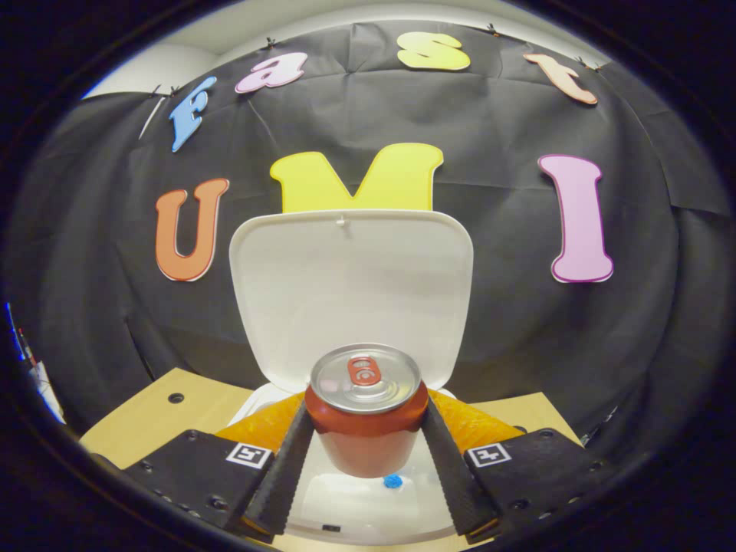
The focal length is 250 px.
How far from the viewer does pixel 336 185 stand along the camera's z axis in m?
0.446

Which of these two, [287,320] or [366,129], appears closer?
[287,320]

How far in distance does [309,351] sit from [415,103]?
1.842 feet

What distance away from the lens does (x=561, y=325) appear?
0.394 metres

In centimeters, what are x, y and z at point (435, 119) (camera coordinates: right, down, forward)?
(13.8, -37.2, 39.8)

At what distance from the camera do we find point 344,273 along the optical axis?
184mm

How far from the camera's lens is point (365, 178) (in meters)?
0.435

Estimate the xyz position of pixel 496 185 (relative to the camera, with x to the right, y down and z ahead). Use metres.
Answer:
(0.244, -0.197, 0.394)

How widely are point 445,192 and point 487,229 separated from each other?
4.31 inches

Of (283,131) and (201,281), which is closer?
(283,131)

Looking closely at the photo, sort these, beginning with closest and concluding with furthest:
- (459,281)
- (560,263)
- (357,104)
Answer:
(459,281), (560,263), (357,104)

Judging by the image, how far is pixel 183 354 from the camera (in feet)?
1.952

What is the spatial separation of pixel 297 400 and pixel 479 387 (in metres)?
0.509

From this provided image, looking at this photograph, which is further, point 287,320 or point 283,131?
point 283,131

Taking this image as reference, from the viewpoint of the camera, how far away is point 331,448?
0.351 ft

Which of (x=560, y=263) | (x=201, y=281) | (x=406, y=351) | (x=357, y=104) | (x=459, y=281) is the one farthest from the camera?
(x=201, y=281)

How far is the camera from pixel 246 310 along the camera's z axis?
0.640 feet

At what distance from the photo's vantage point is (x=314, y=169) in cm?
44.9

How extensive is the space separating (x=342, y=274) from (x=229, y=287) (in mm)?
461

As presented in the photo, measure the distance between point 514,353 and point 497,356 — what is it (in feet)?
0.139

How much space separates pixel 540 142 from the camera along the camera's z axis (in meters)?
0.344

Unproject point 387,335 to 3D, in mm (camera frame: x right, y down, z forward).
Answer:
(16, 56, 199)

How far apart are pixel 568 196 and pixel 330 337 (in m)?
0.503
